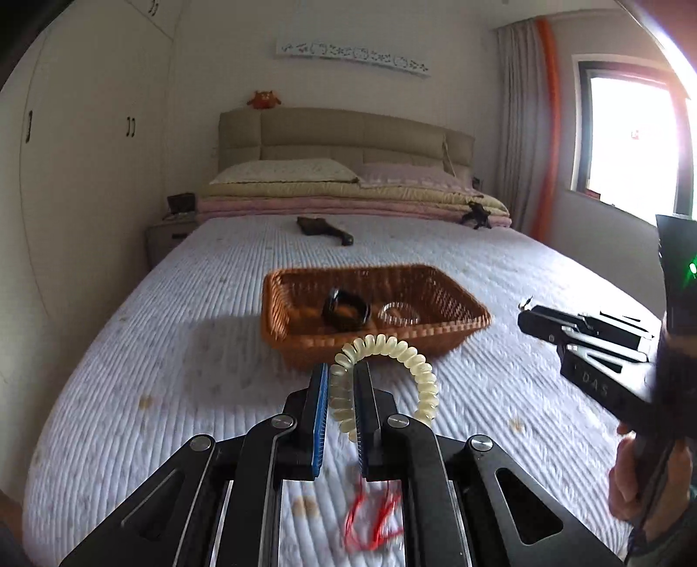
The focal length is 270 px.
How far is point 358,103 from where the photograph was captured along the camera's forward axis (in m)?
1.55

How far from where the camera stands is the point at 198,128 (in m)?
1.42

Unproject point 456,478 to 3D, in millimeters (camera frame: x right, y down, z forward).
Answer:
(34, 53, 62)

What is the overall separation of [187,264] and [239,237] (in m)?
0.25

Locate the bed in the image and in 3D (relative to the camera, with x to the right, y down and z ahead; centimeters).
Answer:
(174, 371), at (-20.7, 8.9, 27.6)

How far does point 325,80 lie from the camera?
1.43m

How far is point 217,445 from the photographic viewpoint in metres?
0.07

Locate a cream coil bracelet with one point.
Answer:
[391,374]

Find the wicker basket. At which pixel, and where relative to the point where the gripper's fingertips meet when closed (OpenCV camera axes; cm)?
[436,336], offset (10.7, 0.8, 16.3)

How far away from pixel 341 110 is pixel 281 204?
0.96m

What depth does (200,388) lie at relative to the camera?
26.1 centimetres

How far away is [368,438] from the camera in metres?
0.07

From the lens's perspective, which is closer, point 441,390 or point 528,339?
point 441,390

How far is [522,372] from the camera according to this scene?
1.013ft

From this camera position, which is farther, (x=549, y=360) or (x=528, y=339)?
(x=528, y=339)

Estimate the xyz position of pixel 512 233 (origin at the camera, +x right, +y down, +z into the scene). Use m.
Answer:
(0.964, -0.365, 1.273)

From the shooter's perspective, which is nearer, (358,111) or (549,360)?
(549,360)

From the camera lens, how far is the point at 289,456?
67mm

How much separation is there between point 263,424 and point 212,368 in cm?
25.8

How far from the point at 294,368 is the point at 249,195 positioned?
1.01 m
